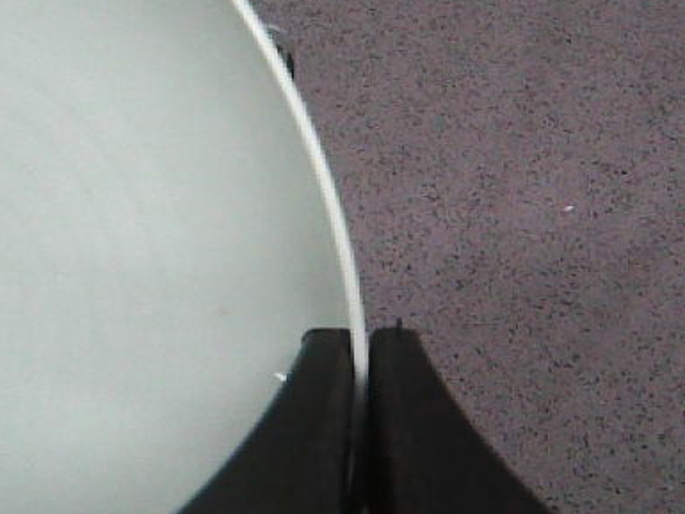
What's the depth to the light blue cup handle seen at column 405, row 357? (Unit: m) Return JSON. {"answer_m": null}
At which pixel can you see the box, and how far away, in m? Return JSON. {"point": null, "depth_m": null}
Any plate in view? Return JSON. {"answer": true}
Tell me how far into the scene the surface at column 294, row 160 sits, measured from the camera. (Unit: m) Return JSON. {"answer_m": 0.136}
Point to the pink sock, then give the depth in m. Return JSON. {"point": null, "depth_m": null}
